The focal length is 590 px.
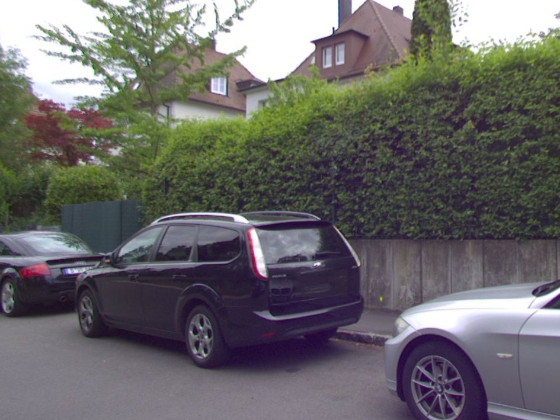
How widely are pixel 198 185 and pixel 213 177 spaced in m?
0.34

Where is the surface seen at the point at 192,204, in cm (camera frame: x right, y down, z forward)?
(-172, -12, 1248)

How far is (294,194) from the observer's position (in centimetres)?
1072

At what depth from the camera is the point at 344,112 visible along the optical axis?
983cm

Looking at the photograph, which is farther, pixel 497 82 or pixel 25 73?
pixel 25 73

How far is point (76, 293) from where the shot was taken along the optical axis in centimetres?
832

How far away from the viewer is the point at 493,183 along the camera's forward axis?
27.9 feet

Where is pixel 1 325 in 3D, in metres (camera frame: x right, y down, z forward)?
(-4.04, 1.66, 9.54)

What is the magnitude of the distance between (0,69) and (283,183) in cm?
1911

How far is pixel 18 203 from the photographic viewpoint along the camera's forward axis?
2835 centimetres

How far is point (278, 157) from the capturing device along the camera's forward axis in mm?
10547

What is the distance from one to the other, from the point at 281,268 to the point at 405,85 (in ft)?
14.8

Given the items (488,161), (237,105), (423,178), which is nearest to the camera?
(488,161)

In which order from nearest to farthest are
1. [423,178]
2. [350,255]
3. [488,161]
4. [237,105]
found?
1. [350,255]
2. [488,161]
3. [423,178]
4. [237,105]

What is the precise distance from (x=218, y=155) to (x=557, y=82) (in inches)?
269

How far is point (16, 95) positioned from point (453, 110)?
23.1 m

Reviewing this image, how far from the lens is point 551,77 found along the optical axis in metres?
7.00

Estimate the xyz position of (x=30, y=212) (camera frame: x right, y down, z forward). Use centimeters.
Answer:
(-1070, 10, 2799)

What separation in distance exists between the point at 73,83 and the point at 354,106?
59.4ft

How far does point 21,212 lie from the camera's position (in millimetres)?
28653

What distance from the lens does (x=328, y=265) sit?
5.97 metres

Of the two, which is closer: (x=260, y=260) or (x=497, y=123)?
(x=260, y=260)

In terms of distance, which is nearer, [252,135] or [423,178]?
[423,178]
